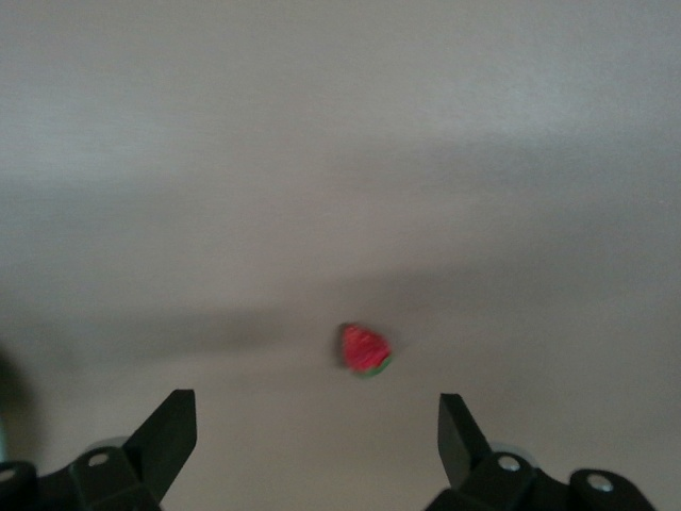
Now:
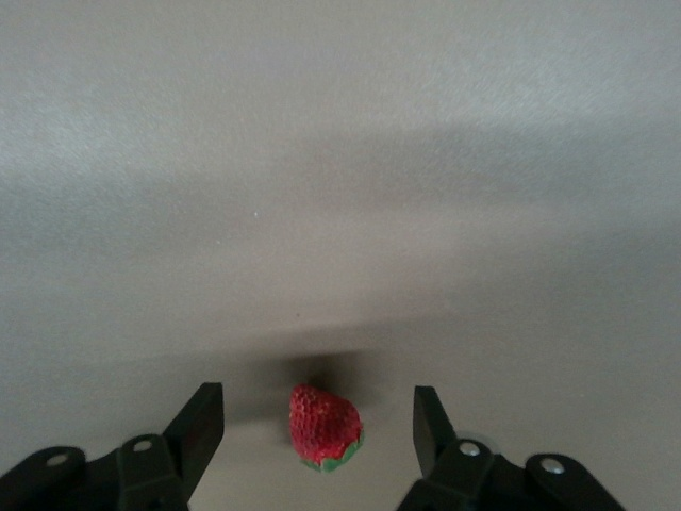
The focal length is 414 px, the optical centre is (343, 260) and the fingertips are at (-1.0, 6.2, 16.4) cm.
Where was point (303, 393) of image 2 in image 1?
[351, 328]
